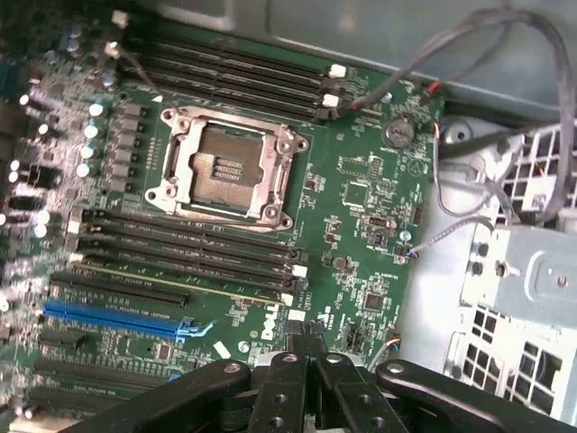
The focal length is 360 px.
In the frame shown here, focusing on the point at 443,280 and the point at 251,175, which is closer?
the point at 251,175

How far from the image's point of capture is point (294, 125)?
0.250m

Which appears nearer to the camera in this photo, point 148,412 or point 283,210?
point 148,412

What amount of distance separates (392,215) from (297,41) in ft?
0.451

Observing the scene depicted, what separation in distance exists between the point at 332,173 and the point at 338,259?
0.061 m

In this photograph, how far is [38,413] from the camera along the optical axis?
240 millimetres

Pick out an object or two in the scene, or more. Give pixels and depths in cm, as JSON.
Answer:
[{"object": "motherboard", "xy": [361, 194], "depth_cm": 25.5}, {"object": "cpu socket", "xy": [225, 167], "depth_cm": 24.5}, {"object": "ram", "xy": [180, 282], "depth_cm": 24.8}]

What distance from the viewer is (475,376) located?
254 mm

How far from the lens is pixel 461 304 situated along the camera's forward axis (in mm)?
278

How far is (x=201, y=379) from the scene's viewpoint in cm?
9.2

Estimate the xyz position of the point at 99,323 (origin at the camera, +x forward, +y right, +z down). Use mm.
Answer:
(237, -126, 69)

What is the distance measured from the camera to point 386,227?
25.6cm

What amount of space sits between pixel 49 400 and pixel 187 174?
0.584 ft

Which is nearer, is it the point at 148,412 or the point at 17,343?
the point at 148,412

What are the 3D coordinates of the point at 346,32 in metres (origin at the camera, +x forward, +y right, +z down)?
(0.217, 0.036, -0.115)

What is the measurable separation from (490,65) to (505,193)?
0.317ft

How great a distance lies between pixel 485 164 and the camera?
0.283 metres

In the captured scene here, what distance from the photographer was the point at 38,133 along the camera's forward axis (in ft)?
0.767
